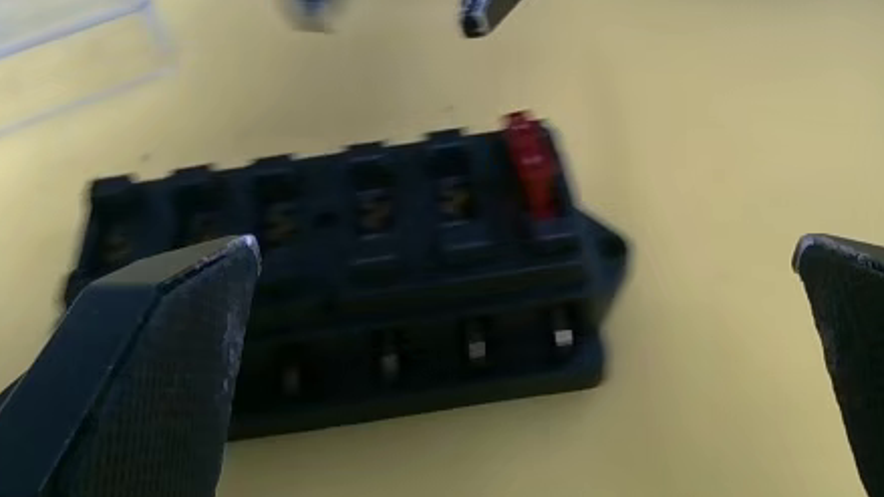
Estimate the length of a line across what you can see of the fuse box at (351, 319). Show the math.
Physical size ≈ 4.9 cm
Edge pixels: (326, 154), (367, 418)
Size in pixels = √((367 - 326)² + (418 - 154)²) = 267 px
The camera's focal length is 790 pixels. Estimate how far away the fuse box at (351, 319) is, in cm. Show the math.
Depth = focal length · physical size / size in pixels = 790 · 4.9 / 267 = 14.5 cm
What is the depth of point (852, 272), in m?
0.090
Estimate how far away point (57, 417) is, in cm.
6.1
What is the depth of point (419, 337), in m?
0.137
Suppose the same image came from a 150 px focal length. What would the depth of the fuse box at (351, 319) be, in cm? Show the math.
Depth = focal length · physical size / size in pixels = 150 · 4.9 / 267 = 2.8 cm
